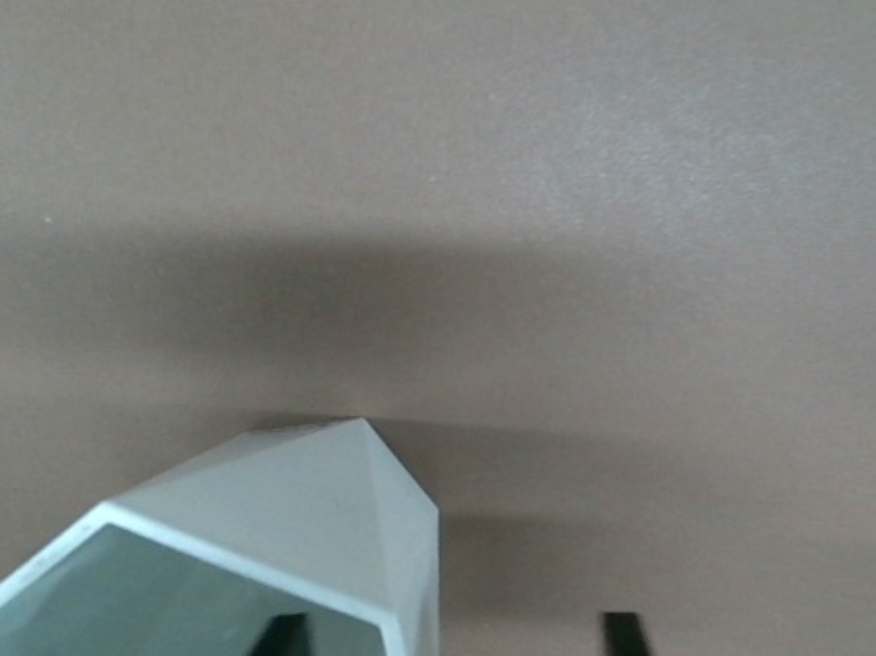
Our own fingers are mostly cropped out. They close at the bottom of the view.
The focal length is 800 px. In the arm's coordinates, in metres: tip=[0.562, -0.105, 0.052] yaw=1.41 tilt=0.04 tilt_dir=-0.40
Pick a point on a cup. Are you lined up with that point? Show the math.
Cup: at (340, 520)
Going straight down, the gripper lands at: (468, 546)
Gap right in the image ~ -0.022 m
Gap up in the image ~ 0.029 m
Image right, in the arm's axes = (cos(yaw), sin(yaw)) = (cos(1.41), sin(1.41)) = (0.160, 0.987)
Image up, in the arm's axes = (-sin(yaw), cos(yaw)) = (-0.987, 0.160)
Move = gap right * image right + gap up * image up = -0.022 * (0.160, 0.987) + 0.029 * (-0.987, 0.160) = (-0.032, -0.017) m
New position = tip + move = (0.562, -0.105) + (-0.032, -0.017) = (0.530, -0.122) m
Length of the move = sqrt((-0.032)**2 + (-0.017)**2) = 0.036 m
Lined up (within 0.02 m)? 0.036 >= 0.02, so no
